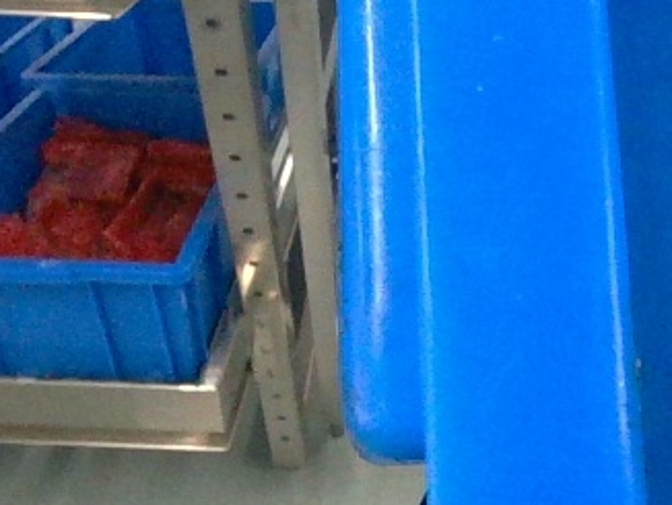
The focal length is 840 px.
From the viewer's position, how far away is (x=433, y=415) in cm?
6.3

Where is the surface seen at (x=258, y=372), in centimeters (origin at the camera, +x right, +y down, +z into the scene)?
(-10.2, 16.4, 114.9)

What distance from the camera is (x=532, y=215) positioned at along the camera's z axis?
2.50 inches

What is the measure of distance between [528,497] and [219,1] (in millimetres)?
805

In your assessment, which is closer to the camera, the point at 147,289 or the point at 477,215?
the point at 477,215

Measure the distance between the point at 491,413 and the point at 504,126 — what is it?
0.89 inches

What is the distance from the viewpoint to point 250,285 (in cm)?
105.6

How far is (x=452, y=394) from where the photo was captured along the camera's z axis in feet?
0.21

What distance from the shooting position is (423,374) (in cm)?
6.5

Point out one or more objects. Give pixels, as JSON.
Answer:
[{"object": "shelf", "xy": [15, 405]}]

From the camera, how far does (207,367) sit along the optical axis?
1.02 m

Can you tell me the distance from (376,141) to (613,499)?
0.113 ft

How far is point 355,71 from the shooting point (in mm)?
73

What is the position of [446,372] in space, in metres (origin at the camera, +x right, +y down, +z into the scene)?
(0.009, 0.009, 0.063)

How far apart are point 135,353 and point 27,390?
0.13 metres

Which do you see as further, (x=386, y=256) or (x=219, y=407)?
(x=219, y=407)

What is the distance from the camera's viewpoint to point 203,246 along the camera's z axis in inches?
38.65
